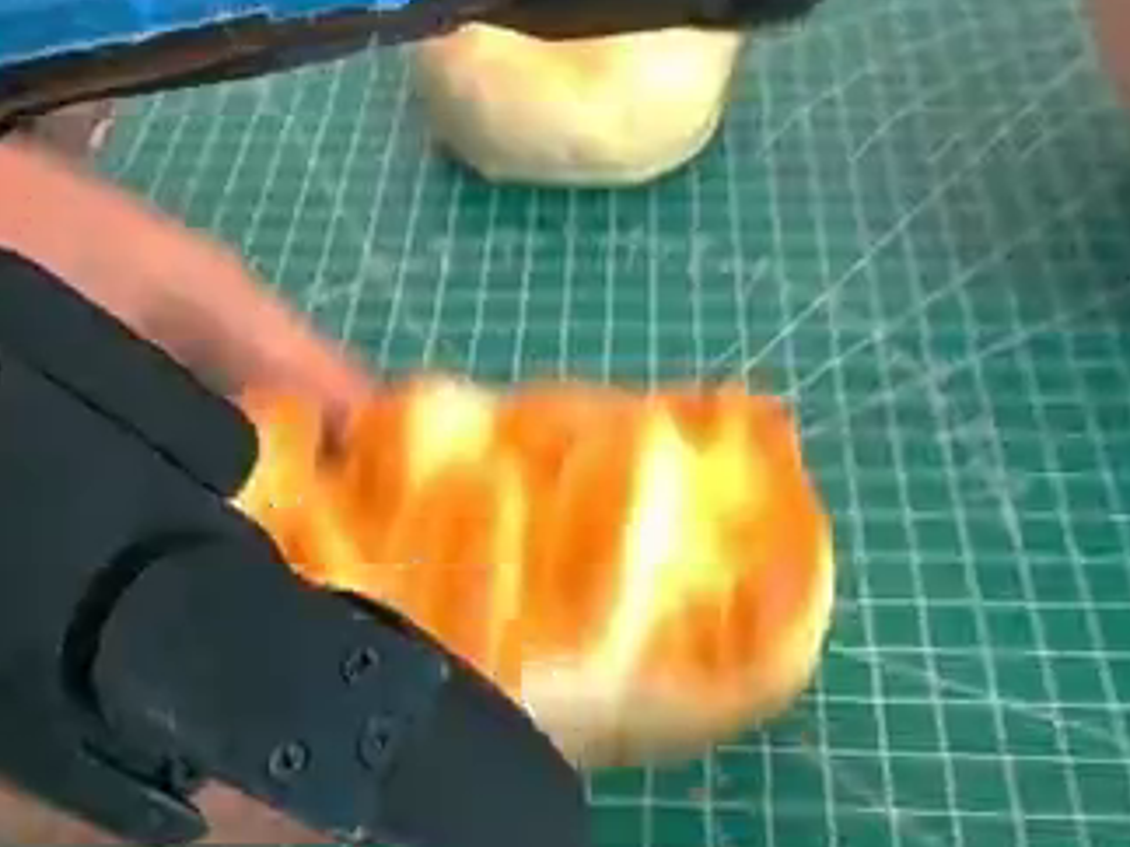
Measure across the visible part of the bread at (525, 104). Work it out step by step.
Actual span ~ 7.2 cm
Endpoints: (420, 103), (721, 108)
Span in pixels = sqrt((721 - 420)**2 + (108 - 103)**2) = 301 px
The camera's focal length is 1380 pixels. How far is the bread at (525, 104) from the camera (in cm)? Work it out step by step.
Distance from the camera = focal length * actual span / span in pixels = 1380 * 7.2 / 301 = 33.0 cm
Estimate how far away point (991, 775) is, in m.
0.22
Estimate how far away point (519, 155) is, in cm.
32.6
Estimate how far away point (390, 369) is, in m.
0.29
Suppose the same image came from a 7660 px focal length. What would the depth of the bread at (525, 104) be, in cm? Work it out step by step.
Distance from the camera = focal length * actual span / span in pixels = 7660 * 7.2 / 301 = 183.2 cm
